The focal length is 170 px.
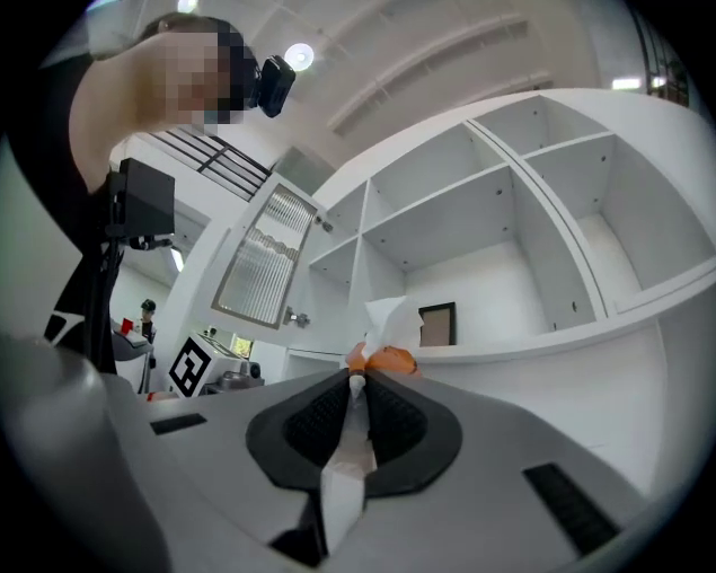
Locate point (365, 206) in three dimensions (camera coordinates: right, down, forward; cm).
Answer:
(2.6, -26.1, 52.8)

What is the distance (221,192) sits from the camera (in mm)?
1573

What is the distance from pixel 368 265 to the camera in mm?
458

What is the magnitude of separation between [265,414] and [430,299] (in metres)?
0.53

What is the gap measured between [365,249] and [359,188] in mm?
360

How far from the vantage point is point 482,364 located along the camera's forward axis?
0.33 m

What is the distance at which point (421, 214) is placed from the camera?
14.78 inches

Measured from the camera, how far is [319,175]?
3.31 m

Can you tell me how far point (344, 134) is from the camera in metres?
2.76

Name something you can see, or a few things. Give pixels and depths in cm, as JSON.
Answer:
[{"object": "pack", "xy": [386, 361], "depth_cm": 10.9}]

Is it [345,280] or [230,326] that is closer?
[230,326]

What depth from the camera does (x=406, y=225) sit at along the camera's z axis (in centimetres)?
41.1

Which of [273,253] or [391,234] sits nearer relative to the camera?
[391,234]

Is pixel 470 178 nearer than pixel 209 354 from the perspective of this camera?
No

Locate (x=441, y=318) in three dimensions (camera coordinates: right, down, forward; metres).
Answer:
(0.231, 0.089, 0.439)

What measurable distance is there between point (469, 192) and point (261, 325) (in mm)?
643

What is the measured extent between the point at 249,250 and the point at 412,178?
2.097 ft

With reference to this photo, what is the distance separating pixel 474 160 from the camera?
1.471 ft
